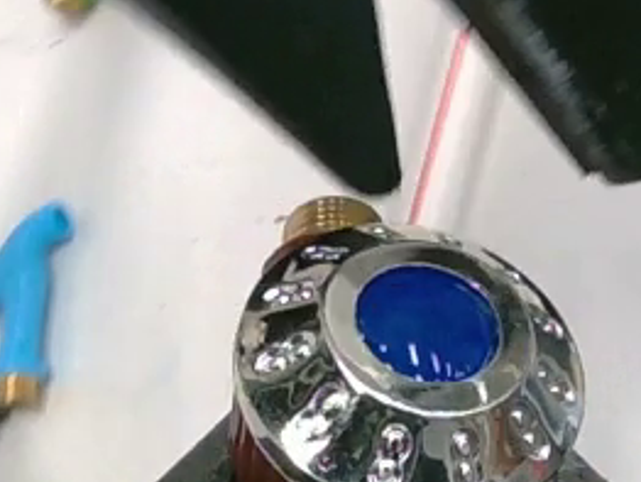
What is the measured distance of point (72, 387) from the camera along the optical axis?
0.496m

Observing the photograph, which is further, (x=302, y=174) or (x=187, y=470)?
(x=302, y=174)

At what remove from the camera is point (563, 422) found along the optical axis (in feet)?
0.351

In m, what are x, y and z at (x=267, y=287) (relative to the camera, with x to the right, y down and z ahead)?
(-0.006, 0.006, 0.114)

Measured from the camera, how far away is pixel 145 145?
0.531 meters

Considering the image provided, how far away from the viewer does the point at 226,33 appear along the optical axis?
19.6cm

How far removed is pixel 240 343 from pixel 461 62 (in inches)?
14.44

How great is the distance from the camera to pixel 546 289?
0.397 m

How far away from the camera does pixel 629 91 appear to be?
0.478ft

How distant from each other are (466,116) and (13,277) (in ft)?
0.818

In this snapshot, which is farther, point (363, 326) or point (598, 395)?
point (598, 395)

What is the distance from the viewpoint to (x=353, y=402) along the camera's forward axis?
0.100 m

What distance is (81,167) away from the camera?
21.59 inches

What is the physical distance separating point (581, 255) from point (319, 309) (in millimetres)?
307

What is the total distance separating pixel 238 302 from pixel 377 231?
351 mm

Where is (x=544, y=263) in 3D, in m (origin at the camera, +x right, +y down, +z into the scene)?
(0.095, 0.010, 0.401)

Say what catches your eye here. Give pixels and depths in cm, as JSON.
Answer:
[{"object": "red-brown faucet", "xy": [404, 426], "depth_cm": 9.9}]

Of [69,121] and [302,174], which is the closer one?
[302,174]
